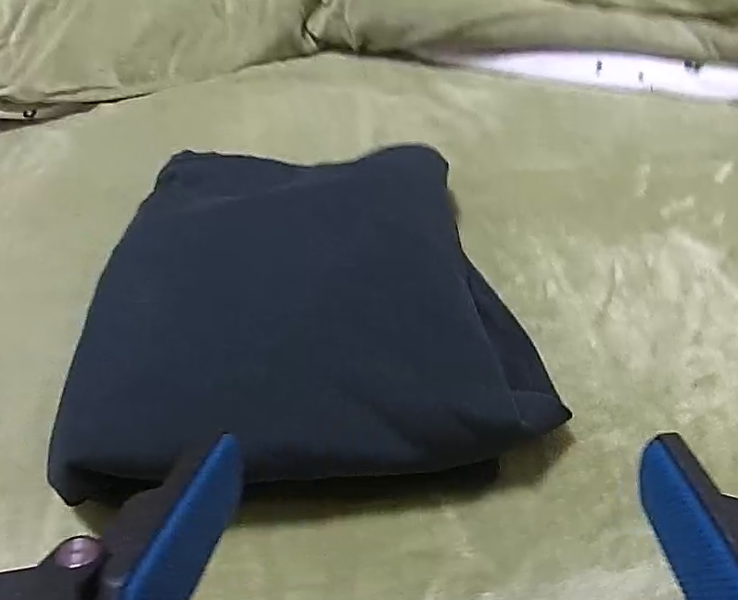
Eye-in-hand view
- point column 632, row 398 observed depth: 0.31m
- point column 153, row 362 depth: 0.30m
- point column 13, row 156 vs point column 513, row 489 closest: point column 513, row 489
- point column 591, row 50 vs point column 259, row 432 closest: point column 259, row 432
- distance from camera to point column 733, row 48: 0.56m
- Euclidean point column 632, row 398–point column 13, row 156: 0.84m
